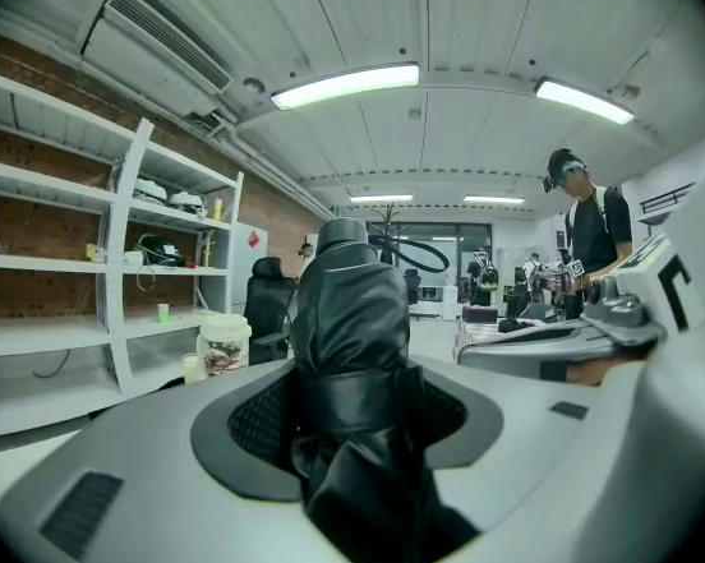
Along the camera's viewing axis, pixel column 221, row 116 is 1.3m out.
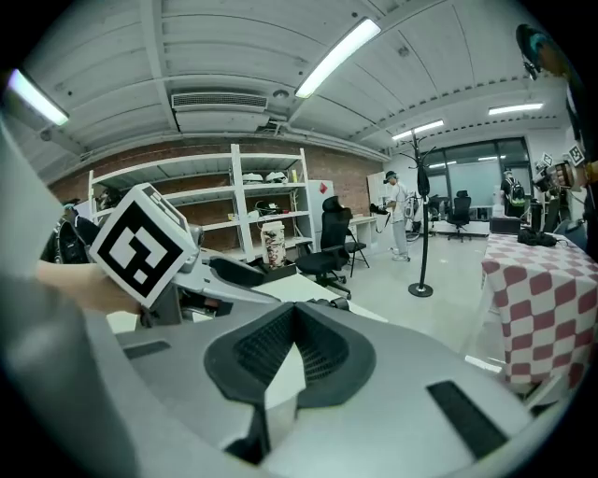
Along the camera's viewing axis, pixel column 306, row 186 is 2.0m out.
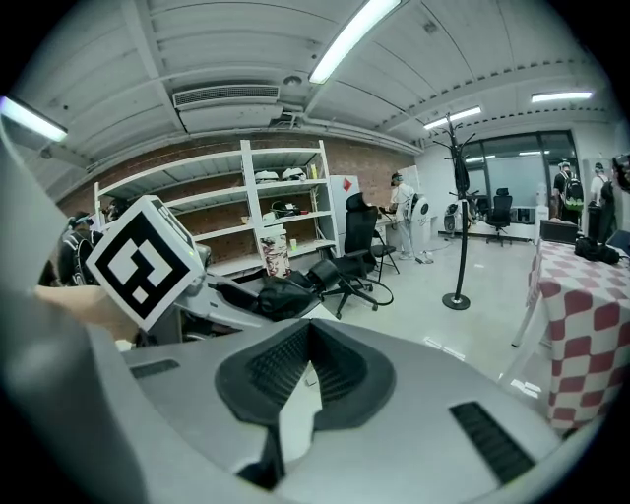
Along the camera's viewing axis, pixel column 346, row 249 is 1.7m out.
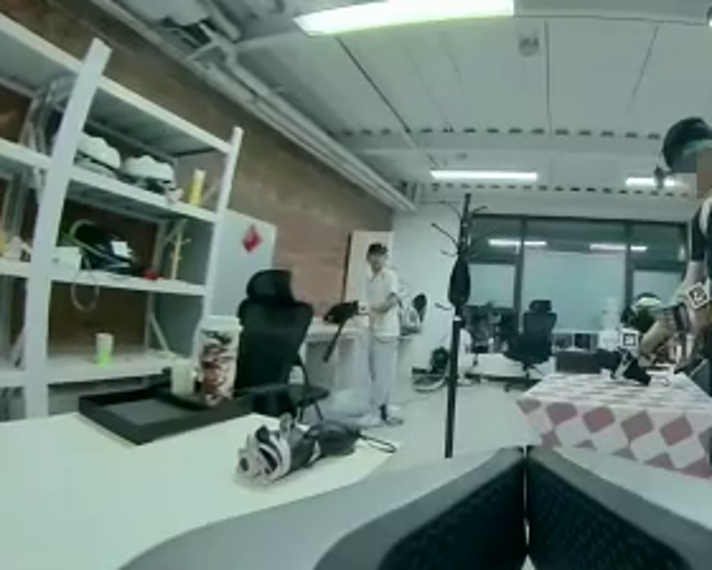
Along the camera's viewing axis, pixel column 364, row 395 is 3.9m out.
